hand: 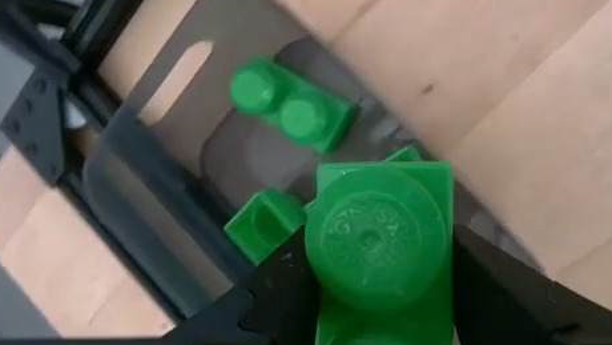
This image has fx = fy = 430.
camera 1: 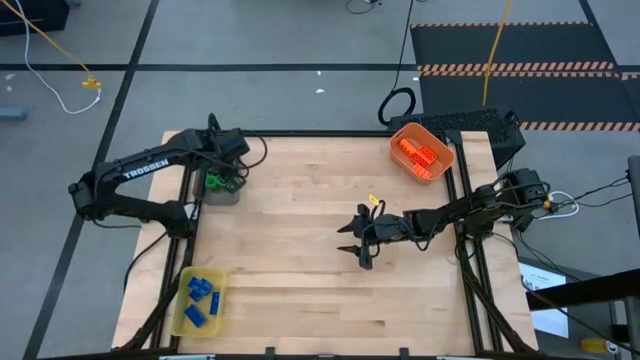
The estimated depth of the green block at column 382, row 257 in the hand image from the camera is 8 centimeters.
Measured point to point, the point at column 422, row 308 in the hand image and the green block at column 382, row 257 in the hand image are 2 centimeters apart.
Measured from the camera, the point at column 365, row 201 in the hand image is 8 centimeters away.
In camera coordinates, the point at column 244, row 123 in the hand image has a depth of 27 centimeters.
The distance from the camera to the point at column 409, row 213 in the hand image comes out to 8 centimeters.
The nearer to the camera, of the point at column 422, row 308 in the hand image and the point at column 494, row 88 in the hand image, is the point at column 422, row 308 in the hand image.
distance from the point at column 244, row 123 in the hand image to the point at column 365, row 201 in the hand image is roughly 21 centimeters
